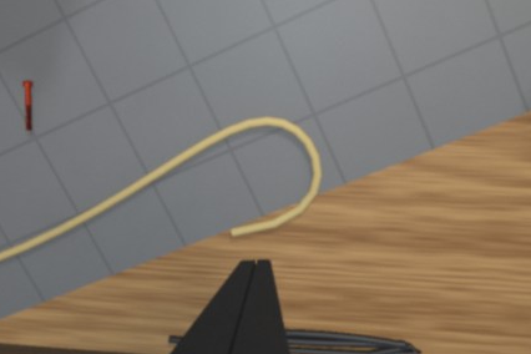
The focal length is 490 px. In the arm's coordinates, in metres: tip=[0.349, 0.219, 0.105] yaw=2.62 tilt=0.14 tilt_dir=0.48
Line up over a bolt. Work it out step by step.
Bolt: pixel (28, 104)
Where the gripper would land: (289, 163)
Error right in the picture ≈ -0.130 m
Error up in the picture ≈ 0.031 m
Picture right, in the arm's axes = (cos(yaw), sin(yaw)) = (cos(2.62), sin(2.62)) = (-0.867, 0.498)
Picture up, in the arm's axes = (-sin(yaw), cos(yaw)) = (-0.498, -0.867)
Move = error right × picture right + error up × picture up = -0.130 × (-0.867, 0.498) + 0.031 × (-0.498, -0.867) = (0.097, -0.092) m
Target = tip + move = (0.349, 0.219) + (0.097, -0.092) = (0.446, 0.127) m
Length of the move = √(0.097² + (-0.092)²) = 0.134 m
Lined up before moving (within 0.02 m)? 0.134 ≥ 0.02, so no
